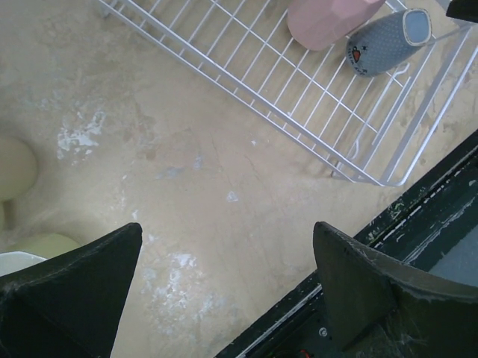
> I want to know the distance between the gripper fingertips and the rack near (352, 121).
I'd put it at 39 centimetres.
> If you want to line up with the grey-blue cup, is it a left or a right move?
Right, no doubt.
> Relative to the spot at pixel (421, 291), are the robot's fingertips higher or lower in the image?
The robot's fingertips are higher in the image.
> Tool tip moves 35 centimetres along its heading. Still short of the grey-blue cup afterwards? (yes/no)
No
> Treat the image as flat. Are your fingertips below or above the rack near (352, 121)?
The fingertips appear below the rack near (352, 121) in the image.
